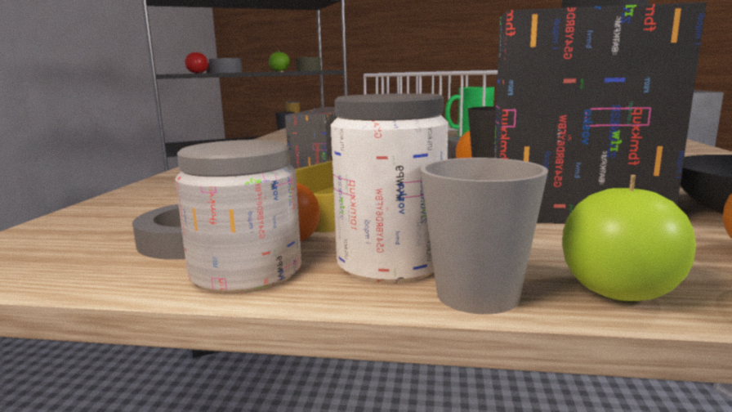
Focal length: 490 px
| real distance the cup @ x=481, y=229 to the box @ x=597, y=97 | 24.9 cm. |
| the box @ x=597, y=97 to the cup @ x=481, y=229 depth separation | 16.5 cm. |
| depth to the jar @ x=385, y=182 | 34.0 cm. |
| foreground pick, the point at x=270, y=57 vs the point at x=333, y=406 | The point at x=333, y=406. |
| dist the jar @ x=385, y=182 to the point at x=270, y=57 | 165.9 cm. |
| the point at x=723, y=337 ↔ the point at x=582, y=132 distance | 23.5 cm. |
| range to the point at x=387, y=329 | 31.2 cm. |
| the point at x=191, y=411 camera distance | 151.1 cm. |
